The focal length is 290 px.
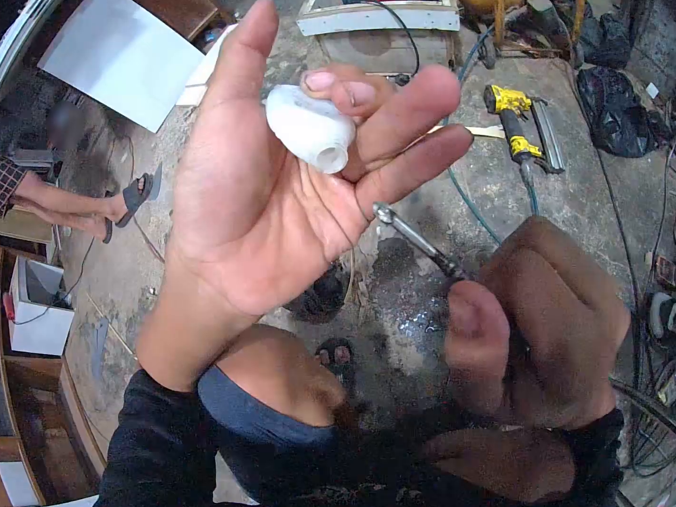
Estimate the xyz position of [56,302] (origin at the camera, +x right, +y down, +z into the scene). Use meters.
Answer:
(-1.766, 0.327, 1.172)

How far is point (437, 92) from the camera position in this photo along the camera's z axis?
2.161 feet

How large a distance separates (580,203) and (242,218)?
2.341ft

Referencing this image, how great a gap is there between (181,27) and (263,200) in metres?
1.465

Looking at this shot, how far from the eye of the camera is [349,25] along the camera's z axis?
0.526m

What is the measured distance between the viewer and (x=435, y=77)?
651mm

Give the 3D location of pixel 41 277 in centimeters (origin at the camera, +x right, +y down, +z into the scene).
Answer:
(-204.1, 18.0, 122.1)

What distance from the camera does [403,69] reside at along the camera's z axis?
2.101ft

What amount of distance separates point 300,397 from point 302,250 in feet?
0.611

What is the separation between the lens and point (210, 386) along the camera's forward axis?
0.224 m

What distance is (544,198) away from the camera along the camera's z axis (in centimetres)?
52.3

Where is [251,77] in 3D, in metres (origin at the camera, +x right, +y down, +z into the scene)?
(-0.032, -0.069, 0.096)

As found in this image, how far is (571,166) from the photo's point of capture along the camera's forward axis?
503 millimetres

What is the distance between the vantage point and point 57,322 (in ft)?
3.187

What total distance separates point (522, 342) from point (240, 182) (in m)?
0.144

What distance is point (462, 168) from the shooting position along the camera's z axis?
60.8cm
